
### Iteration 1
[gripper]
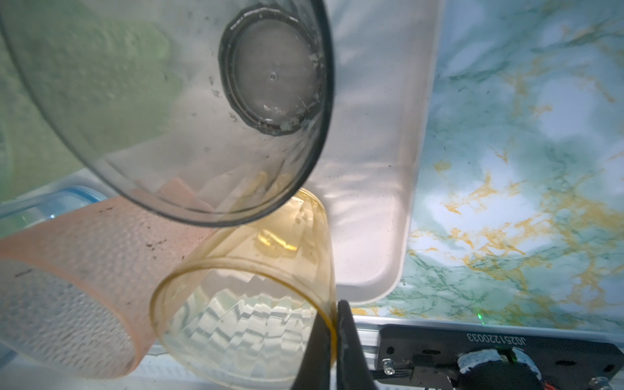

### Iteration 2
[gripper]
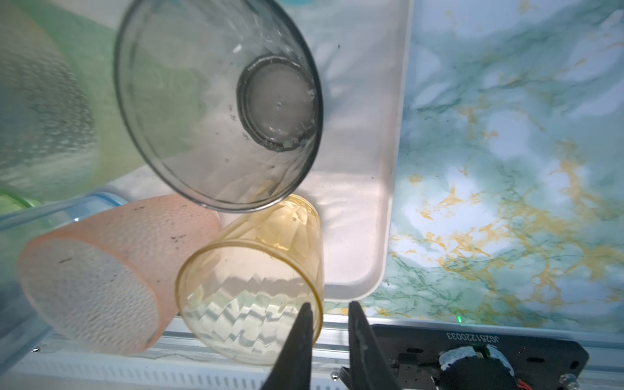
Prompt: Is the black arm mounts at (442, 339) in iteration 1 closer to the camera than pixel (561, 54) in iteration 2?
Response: No

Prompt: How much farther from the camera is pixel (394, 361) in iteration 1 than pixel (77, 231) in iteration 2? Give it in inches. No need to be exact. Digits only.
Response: 4

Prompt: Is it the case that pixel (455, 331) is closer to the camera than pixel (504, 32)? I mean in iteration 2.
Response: No

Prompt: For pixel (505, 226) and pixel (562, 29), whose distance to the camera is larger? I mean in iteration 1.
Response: pixel (505, 226)

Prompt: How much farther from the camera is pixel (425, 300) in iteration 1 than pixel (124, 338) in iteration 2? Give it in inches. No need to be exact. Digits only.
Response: 2

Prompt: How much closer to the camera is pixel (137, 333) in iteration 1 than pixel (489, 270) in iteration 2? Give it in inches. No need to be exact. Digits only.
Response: 4

